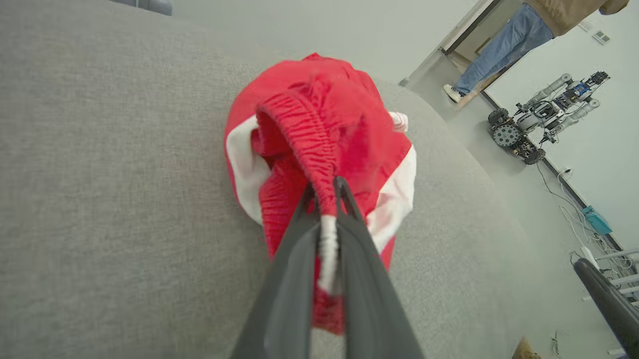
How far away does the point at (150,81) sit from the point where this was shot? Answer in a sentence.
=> The point at (150,81) is at a depth of 18.3 centimeters.
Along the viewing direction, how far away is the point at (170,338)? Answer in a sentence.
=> The point at (170,338) has a depth from the camera of 11.1 centimeters.
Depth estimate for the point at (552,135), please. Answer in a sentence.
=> Looking through the camera, the point at (552,135) is about 218.2 centimeters away.
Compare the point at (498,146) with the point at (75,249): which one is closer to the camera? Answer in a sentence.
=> The nearer to the camera, of the point at (498,146) and the point at (75,249), is the point at (75,249).
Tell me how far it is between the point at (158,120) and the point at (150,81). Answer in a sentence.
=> Taking depth into account, the point at (158,120) and the point at (150,81) are 4.1 centimeters apart.
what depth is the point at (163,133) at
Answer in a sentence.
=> The camera sees the point at (163,133) at a depth of 16.4 centimeters.
